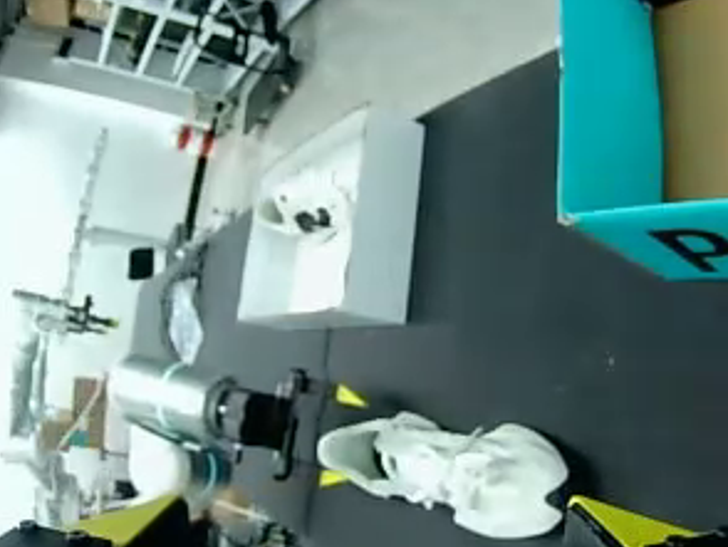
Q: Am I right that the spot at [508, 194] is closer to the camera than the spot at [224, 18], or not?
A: Yes
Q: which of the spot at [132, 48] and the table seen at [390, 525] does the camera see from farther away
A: spot at [132, 48]
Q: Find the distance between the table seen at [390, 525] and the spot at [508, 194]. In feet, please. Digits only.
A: 1.4
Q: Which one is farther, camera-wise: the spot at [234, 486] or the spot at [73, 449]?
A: spot at [73, 449]
